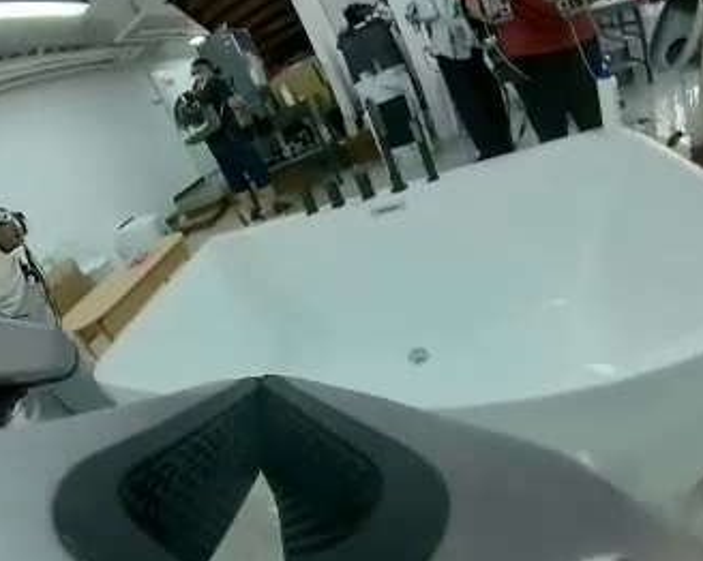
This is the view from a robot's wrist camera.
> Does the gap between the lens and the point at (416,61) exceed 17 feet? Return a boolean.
false
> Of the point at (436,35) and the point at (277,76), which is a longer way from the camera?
the point at (277,76)
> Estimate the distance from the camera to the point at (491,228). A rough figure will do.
approximately 3 feet
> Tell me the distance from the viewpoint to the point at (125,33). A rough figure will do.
approximately 8 feet
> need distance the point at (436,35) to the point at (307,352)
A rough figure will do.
approximately 6 feet
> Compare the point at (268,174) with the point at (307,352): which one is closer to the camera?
the point at (307,352)
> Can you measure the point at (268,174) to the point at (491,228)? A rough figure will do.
approximately 8 feet
